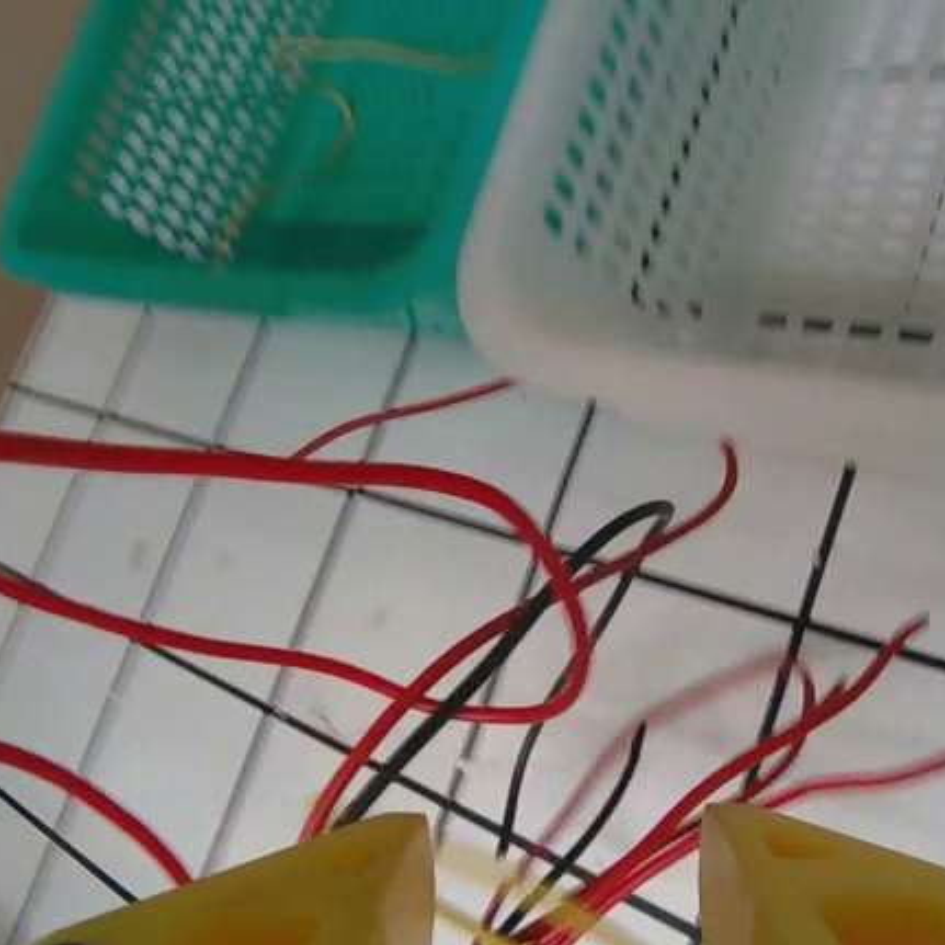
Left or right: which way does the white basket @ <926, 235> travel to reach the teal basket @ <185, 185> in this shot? left
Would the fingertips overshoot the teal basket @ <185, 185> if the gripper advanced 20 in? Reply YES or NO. YES.
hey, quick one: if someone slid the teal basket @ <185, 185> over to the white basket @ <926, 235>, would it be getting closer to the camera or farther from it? closer
